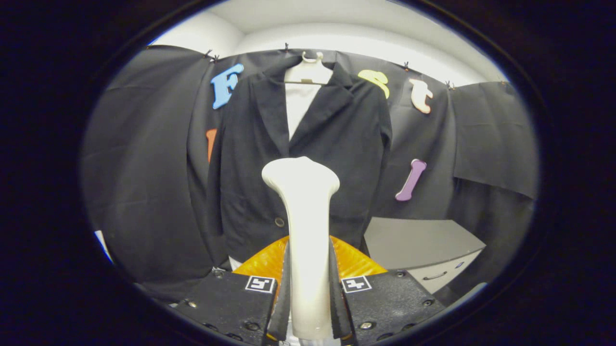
(1) Which is the more distant of the point at (x=226, y=241) and the point at (x=423, y=193)?
1. the point at (x=226, y=241) 2. the point at (x=423, y=193)
Solution: 2.
(2) How far does the white steamer handle seen at (x=308, y=269) lie from the point of view of this shot?
1. 9.8 cm 2. 3.8 cm 3. 6.1 cm
Solution: 1.
(3) what depth is the point at (x=242, y=260) at
1. 19.0 cm 2. 34.1 cm
Solution: 2.
(4) Estimate how far from the lens the point at (x=262, y=81) is.
1. 45.2 cm 2. 72.8 cm 3. 28.1 cm 4. 17.4 cm
Solution: 3.
(5) i need the depth for the point at (x=327, y=160)
1. 18.5 cm 2. 11.0 cm 3. 31.0 cm 4. 52.0 cm
Solution: 3.
(6) Which of these is closer to the viewer: the point at (x=206, y=230) or the point at (x=298, y=246)?
1. the point at (x=298, y=246) 2. the point at (x=206, y=230)
Solution: 1.
